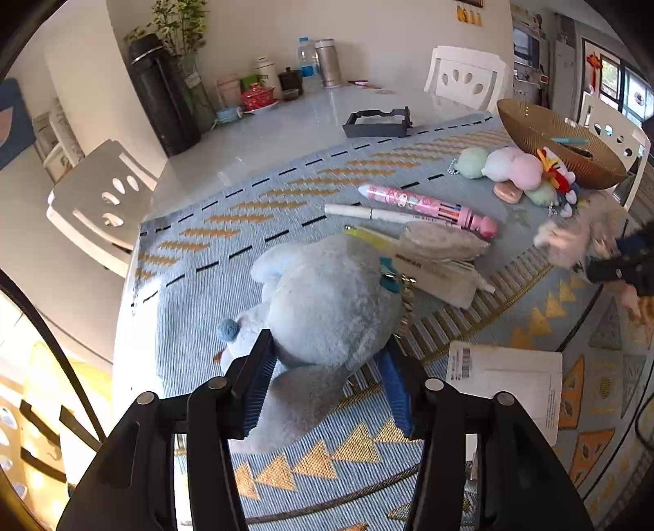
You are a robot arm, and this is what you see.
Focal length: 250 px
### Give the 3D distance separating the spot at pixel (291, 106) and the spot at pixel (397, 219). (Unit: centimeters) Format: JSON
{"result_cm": 59.9}

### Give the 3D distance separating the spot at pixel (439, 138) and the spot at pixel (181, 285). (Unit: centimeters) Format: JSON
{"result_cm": 42.1}

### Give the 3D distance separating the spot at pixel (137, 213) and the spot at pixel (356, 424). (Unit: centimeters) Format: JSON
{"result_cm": 57.9}

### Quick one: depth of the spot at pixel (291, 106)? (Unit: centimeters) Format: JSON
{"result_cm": 60.9}

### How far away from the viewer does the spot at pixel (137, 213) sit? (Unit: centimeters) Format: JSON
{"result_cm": 43.9}

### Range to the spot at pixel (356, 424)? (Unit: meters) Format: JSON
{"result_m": 0.132}

